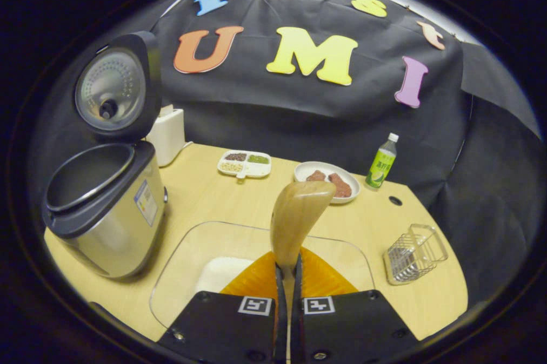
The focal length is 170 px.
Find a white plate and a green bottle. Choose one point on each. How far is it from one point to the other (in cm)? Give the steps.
White plate: at (255, 170), depth ~ 50.2 cm
Green bottle: at (385, 157), depth ~ 48.2 cm
Offset in the image plane ~ 40.5 cm
Depth offset = 50.2 - 48.2 = 2.0 cm
Straight-line distance = sqrt(offset in the image plane**2 + depth offset**2) = sqrt(40.5**2 + 2.0**2) = 40.5 cm
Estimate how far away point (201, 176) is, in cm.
44.4
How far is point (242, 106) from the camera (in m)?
0.634
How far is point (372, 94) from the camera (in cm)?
60.7
